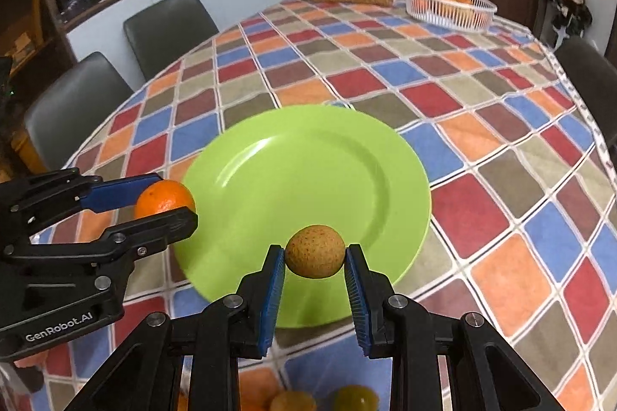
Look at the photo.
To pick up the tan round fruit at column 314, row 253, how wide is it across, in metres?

Close to 0.026 metres.

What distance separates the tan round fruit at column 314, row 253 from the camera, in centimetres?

Depth: 10.5 centimetres.

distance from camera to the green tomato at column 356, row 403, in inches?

Roughly 4.2 inches.

